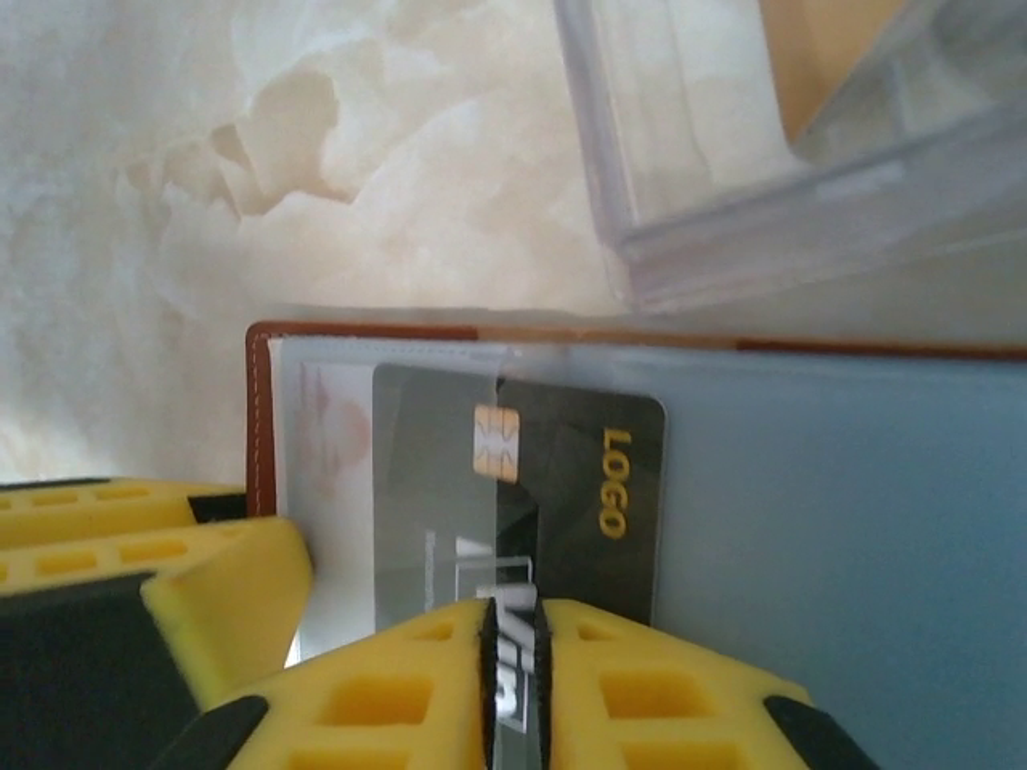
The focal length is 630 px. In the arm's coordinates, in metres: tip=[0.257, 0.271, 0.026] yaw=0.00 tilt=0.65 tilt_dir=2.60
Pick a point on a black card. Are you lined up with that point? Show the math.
Black card: at (562, 466)
Spot straight below the gripper: (542, 611)
Error right in the picture ≈ 0.004 m
Error up in the picture ≈ 0.023 m
Picture right, in the arm's axes = (cos(yaw), sin(yaw)) = (cos(0.00), sin(0.00)) = (1.000, 0.000)
Picture up, in the arm's axes = (-sin(yaw), cos(yaw)) = (0.000, 1.000)
Move = error right * picture right + error up * picture up = 0.004 * (1.000, 0.000) + 0.023 * (0.000, 1.000) = (0.004, 0.023) m
Target = tip + move = (0.257, 0.271) + (0.004, 0.023) = (0.261, 0.294) m
Length of the move = sqrt(0.004^2 + 0.023^2) = 0.023 m
Lined up (within 0.02 m)? 0.023 >= 0.02, so no
